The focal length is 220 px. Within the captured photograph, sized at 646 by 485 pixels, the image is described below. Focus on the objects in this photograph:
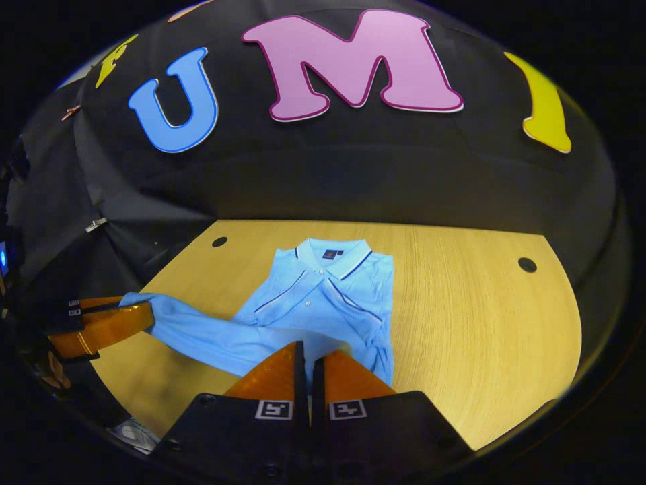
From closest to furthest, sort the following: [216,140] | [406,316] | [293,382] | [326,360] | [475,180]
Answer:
[293,382]
[326,360]
[406,316]
[475,180]
[216,140]

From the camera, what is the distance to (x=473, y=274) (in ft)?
1.10

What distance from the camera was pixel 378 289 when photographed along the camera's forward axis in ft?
1.22

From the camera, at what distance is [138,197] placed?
576 millimetres

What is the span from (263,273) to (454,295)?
0.38 m

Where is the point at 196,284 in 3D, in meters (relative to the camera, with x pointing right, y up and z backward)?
(-0.299, -0.113, -0.443)

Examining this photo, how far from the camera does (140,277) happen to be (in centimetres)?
75.1

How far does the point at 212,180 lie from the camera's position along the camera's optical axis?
1.725 feet

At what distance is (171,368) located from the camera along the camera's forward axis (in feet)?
0.80

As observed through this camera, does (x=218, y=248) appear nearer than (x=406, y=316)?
No

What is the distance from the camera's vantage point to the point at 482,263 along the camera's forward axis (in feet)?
1.15

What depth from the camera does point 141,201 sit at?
23.38 inches

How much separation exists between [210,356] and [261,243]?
16.68 inches

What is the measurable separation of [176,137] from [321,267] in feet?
1.70

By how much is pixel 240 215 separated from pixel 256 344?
58.8 cm

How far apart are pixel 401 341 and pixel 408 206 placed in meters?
0.34

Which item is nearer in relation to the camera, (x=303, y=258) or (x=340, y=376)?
(x=340, y=376)

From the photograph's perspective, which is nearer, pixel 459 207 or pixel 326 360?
pixel 326 360

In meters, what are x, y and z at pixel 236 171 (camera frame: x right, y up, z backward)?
(-0.215, 0.206, -0.487)

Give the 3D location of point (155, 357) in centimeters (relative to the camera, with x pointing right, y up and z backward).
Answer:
(-31.8, -25.0, -26.1)

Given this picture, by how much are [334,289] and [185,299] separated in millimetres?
337

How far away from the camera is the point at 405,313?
30.4 centimetres

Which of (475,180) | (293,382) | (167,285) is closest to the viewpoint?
(293,382)
